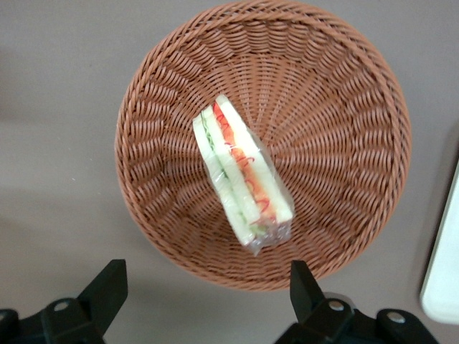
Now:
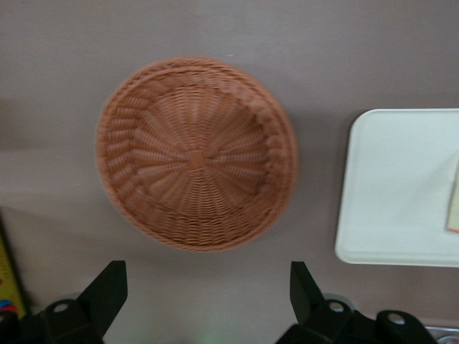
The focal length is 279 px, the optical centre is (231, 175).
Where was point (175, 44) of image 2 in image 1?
out of view
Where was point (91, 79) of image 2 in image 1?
[122, 32]
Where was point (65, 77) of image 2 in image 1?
[86, 26]
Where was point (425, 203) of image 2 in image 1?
out of view
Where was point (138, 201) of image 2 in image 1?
[161, 208]
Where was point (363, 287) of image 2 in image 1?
out of view
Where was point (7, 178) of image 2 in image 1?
out of view
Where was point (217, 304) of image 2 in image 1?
out of view
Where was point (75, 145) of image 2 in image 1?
[82, 123]
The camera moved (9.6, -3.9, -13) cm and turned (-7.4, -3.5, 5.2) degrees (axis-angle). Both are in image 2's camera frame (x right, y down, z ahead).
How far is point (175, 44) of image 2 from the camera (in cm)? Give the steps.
Match in image 1: out of view, so can't triangulate
Depth ≈ 39.5 cm
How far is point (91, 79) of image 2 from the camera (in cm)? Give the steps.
Match in image 1: (122, 32)
Lens distortion: small
Corrected for the turn = (122, 32) rotated by (7.4, 3.5, -5.2) degrees = (119, -2)
Parallax in y = -2 − 79 = -81 px
Pixels from centre = -2 − 175 = -177 px
Depth = (focal length × move down − pixels from centre × move ahead) ÷ parallax = (279 × (-3.9) − (-177) × (-13)) ÷ (-81) = (-1088.1 − 2301) ÷ (-81) = -3389.1 ÷ (-81) = 41.8 cm
